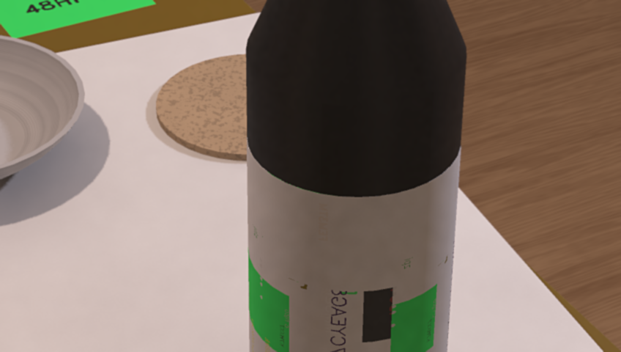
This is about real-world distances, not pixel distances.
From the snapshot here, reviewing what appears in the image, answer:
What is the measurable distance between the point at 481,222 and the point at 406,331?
0.216m

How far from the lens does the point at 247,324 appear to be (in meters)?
0.781

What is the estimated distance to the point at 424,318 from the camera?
642mm

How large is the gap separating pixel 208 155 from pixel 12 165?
0.105 metres

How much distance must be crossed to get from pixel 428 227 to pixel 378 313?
36mm

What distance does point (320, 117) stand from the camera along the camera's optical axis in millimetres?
584

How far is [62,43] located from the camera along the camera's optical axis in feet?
3.240

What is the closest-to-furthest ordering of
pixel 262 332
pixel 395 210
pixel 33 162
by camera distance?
pixel 395 210
pixel 262 332
pixel 33 162

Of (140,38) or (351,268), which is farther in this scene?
(140,38)

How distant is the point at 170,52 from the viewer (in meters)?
0.978

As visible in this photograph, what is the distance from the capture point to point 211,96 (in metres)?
0.932

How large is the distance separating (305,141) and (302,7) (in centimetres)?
4.5

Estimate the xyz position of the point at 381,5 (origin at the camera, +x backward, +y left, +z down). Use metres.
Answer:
(-0.574, -0.023, -0.055)

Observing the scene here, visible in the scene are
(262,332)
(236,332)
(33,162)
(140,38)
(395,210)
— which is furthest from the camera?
(140,38)

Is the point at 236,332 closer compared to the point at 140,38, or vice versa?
the point at 236,332

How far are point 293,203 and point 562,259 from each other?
54.90 inches

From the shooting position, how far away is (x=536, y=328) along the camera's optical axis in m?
0.781

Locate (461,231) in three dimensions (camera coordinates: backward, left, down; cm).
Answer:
(-84.1, -7.2, 2.6)

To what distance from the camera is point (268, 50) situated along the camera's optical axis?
0.592 meters

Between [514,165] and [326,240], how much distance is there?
60.46 inches

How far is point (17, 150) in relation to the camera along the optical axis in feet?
2.912

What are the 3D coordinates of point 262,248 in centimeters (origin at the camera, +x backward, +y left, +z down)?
(-63.3, 1.7, 2.6)
